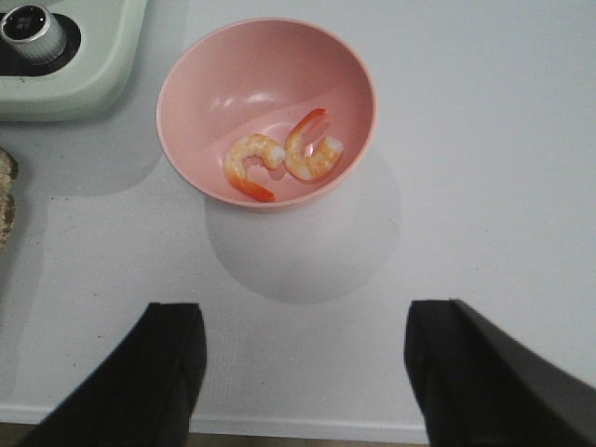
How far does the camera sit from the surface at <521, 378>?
Around 7.8 centimeters.
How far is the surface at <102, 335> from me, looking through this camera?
Around 29.2 centimeters.
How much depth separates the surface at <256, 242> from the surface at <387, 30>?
Around 6.0 centimeters.
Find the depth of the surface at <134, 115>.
Around 35.1 centimeters.
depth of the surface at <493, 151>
Around 33.0 centimeters.
